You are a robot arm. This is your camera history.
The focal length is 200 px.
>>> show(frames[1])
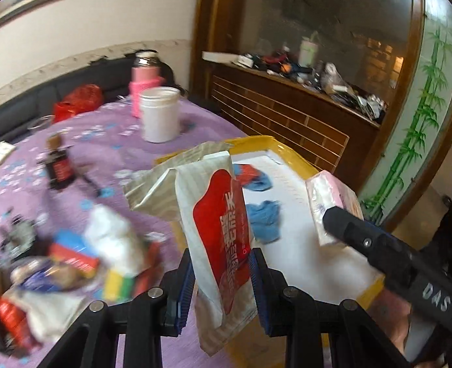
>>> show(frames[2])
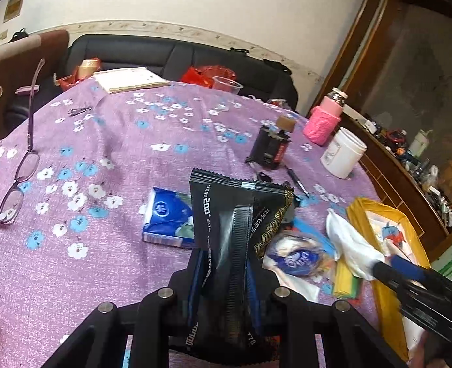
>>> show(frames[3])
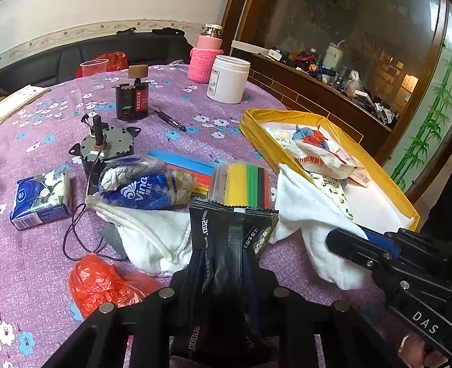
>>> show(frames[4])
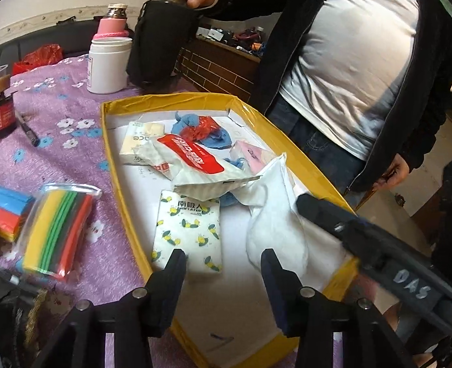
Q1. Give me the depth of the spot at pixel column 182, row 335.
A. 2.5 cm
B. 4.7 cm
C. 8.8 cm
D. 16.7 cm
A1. C

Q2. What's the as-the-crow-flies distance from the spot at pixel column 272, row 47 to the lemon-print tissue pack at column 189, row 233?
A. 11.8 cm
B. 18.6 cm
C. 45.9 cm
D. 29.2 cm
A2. C

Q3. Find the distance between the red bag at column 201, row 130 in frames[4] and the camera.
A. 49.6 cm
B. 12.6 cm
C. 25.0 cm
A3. C

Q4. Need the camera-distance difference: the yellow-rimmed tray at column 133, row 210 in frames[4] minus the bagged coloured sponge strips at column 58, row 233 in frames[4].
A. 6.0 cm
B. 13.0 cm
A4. A

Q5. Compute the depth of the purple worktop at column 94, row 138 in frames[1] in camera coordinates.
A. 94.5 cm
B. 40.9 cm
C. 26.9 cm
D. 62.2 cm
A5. B

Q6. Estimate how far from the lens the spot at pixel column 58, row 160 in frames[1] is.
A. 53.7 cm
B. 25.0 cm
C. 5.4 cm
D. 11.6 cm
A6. B

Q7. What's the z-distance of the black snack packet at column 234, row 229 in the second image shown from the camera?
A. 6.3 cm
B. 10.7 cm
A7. B

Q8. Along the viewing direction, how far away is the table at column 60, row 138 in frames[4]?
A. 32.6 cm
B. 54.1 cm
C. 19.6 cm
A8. C

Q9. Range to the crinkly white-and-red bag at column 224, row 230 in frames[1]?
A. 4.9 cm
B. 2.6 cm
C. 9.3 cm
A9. C

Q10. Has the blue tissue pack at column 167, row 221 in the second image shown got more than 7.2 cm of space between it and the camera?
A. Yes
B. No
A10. A

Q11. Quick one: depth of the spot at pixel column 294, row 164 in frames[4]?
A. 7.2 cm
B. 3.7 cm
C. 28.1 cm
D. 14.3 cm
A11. C

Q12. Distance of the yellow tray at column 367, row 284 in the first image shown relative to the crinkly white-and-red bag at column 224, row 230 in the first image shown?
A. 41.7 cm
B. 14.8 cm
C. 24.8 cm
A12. C

